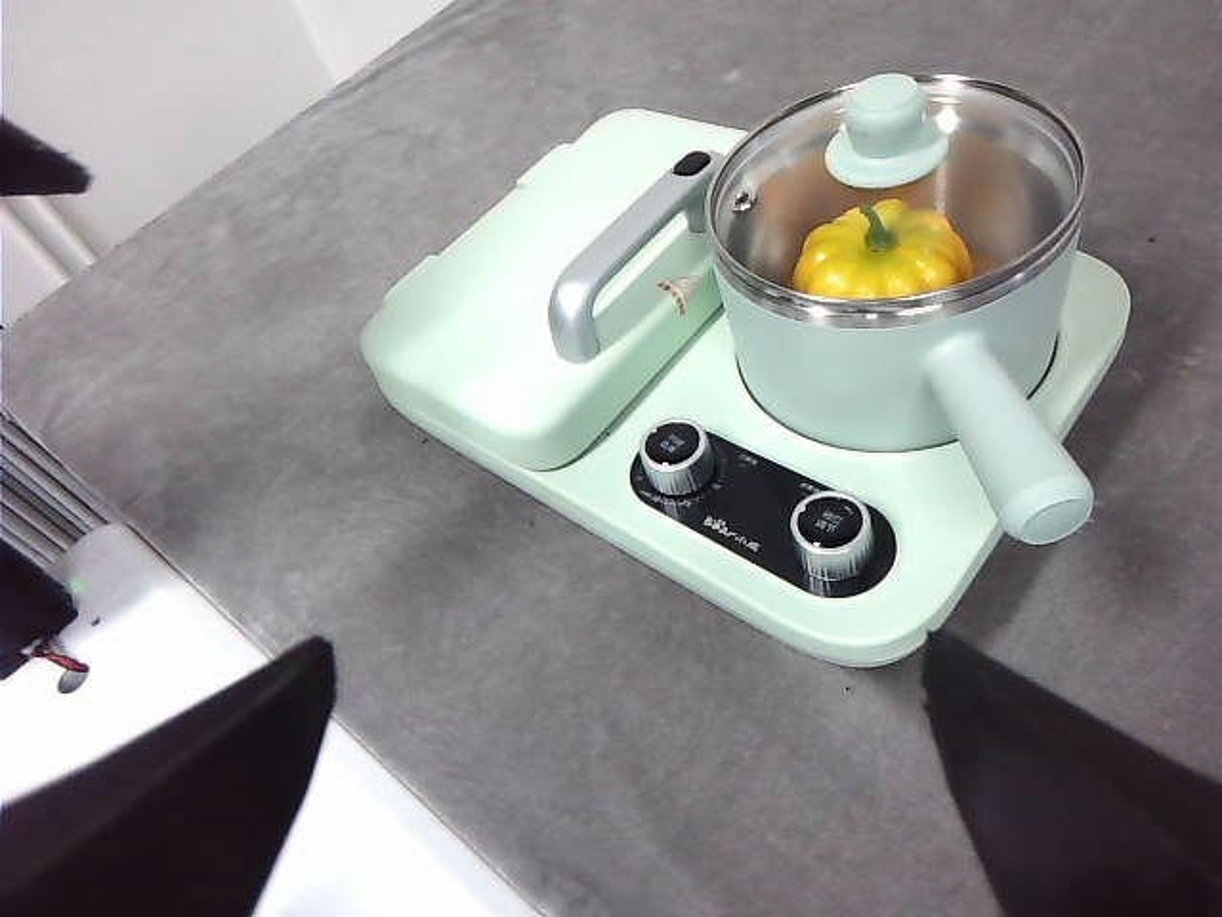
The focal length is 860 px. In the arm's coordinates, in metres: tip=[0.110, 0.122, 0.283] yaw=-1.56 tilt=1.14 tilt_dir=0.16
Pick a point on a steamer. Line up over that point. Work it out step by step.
Steamer: pixel (869, 352)
Going straight down, the gripper lands: below the image
Error right in the image ≈ 0.059 m
Error up in the image ≈ 0.204 m
Image right, in the arm's axes = (cos(yaw), sin(yaw)) = (cos(-1.56), sin(-1.56)) = (0.011, -1.000)
Image up, in the arm's axes = (-sin(yaw), cos(yaw)) = (1.000, 0.011)
Move = error right * image right + error up * image up = 0.059 * (0.011, -1.000) + 0.204 * (1.000, 0.011) = (0.205, -0.057) m
New position = tip + move = (0.110, 0.122) + (0.205, -0.057) = (0.315, 0.065) m
Distance to move = sqrt(0.205^2 + (-0.057)^2) = 0.213 m
Lined up before moving (within 0.02 m)? 0.213 >= 0.02, so no
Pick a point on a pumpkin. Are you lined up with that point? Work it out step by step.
Pumpkin: pixel (881, 249)
Going straight down, the gripper lands: below the image
Error right in the image ≈ 0.077 m
Error up in the image ≈ 0.283 m
Image right, in the arm's axes = (cos(yaw), sin(yaw)) = (cos(-1.56), sin(-1.56)) = (0.011, -1.000)
Image up, in the arm's axes = (-sin(yaw), cos(yaw)) = (1.000, 0.011)
Move = error right * image right + error up * image up = 0.077 * (0.011, -1.000) + 0.283 * (1.000, 0.011) = (0.284, -0.074) m
New position = tip + move = (0.110, 0.122) + (0.284, -0.074) = (0.394, 0.048) m
Distance to move = sqrt(0.284^2 + (-0.074)^2) = 0.293 m
Lined up (within 0.02 m)? 0.293 >= 0.02, so no
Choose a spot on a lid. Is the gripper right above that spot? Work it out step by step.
Lid: pixel (881, 132)
Going straight down, the gripper lands: below the image
Error right in the image ≈ 0.078 m
Error up in the image ≈ 0.256 m
Image right, in the arm's axes = (cos(yaw), sin(yaw)) = (cos(-1.56), sin(-1.56)) = (0.011, -1.000)
Image up, in the arm's axes = (-sin(yaw), cos(yaw)) = (1.000, 0.011)
Move = error right * image right + error up * image up = 0.078 * (0.011, -1.000) + 0.256 * (1.000, 0.011) = (0.257, -0.075) m
New position = tip + move = (0.110, 0.122) + (0.257, -0.075) = (0.367, 0.047) m
Distance to move = sqrt(0.257^2 + (-0.075)^2) = 0.268 m
Lined up (within 0.02 m)? 0.268 >= 0.02, so no
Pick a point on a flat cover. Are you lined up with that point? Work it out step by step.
Flat cover: pixel (506, 337)
Going straight down, the gripper lands: below the image
Error right in the image ≈ -0.116 m
Error up in the image ≈ 0.296 m
Image right, in the arm's axes = (cos(yaw), sin(yaw)) = (cos(-1.56), sin(-1.56)) = (0.011, -1.000)
Image up, in the arm's axes = (-sin(yaw), cos(yaw)) = (1.000, 0.011)
Move = error right * image right + error up * image up = -0.116 * (0.011, -1.000) + 0.296 * (1.000, 0.011) = (0.295, 0.119) m
New position = tip + move = (0.110, 0.122) + (0.295, 0.119) = (0.405, 0.241) m
Distance to move = sqrt(0.295^2 + 0.119^2) = 0.318 m
Lined up (within 0.02 m)? 0.318 >= 0.02, so no
